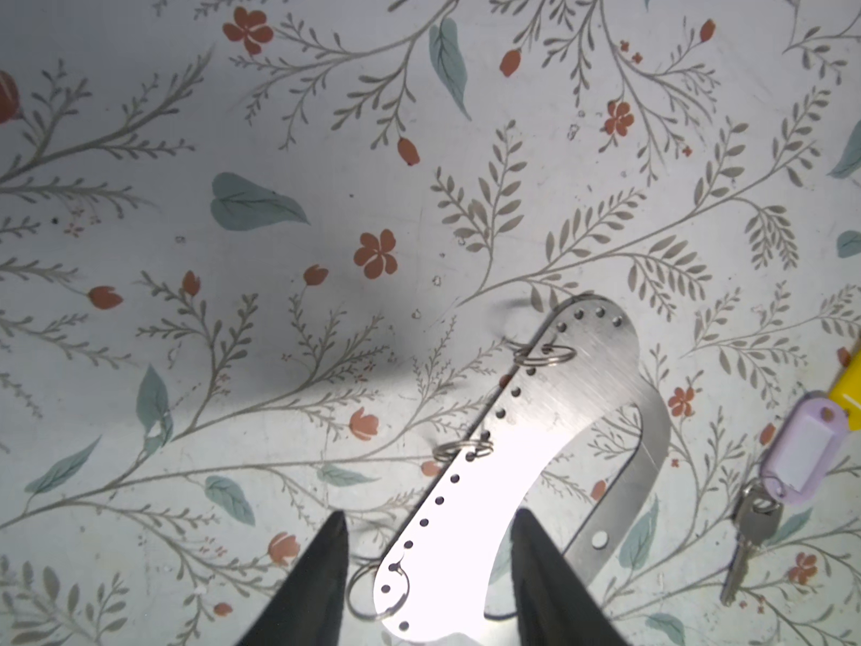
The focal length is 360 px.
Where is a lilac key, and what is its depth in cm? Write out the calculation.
Location: (806, 445)
Edges: (775, 499), (833, 402)
Size in the image = √((833 − 775)² + (499 − 402)²) = 113 px
Physical size ≈ 4.9 cm
Depth = focal length × physical size ÷ size in the image = 360 × 4.9 ÷ 113 = 15.6 cm
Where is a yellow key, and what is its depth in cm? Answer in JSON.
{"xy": [849, 394], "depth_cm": 16.6}
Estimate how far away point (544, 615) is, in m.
0.07
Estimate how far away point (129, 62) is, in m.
0.12
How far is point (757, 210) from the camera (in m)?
0.16
